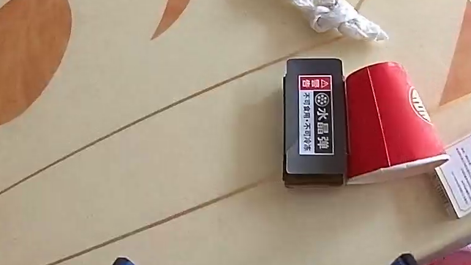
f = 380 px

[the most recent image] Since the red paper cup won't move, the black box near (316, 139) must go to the right in the image to meet it.
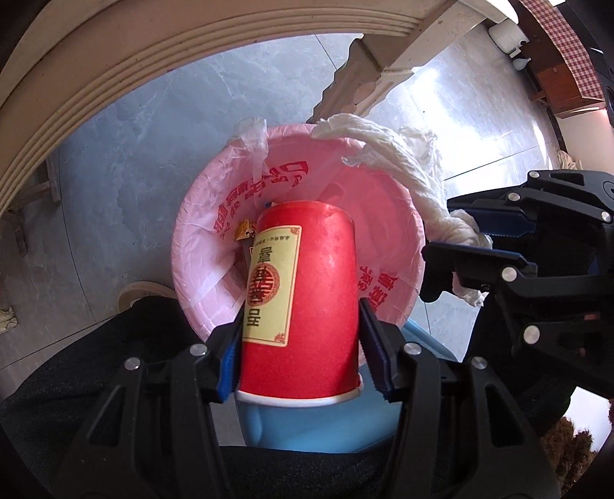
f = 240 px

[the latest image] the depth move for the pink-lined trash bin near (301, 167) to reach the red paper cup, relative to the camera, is closer
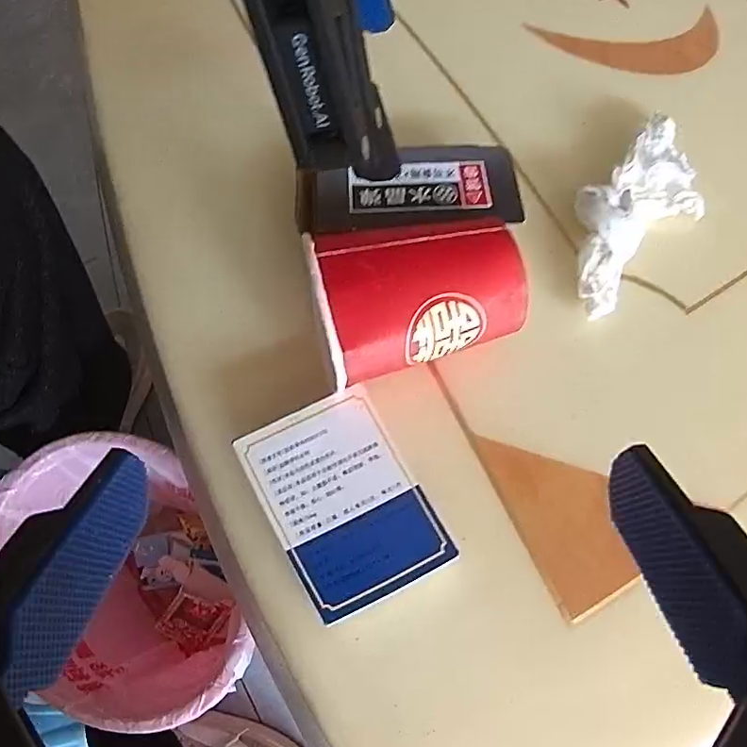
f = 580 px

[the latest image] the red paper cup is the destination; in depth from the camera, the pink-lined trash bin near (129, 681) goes closer
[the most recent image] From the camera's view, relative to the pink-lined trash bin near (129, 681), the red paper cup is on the right.
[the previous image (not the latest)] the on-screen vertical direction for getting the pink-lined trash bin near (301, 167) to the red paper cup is down
